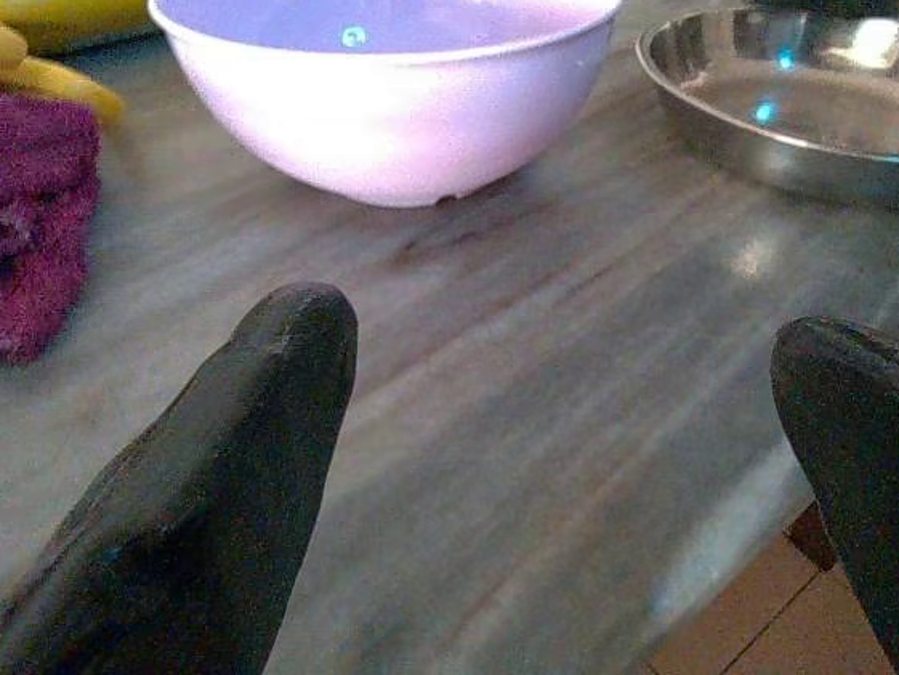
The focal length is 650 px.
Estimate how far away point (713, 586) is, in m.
0.124
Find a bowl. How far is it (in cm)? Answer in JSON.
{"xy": [396, 66], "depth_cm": 15.1}
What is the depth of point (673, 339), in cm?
17.1
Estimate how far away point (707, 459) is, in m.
0.143
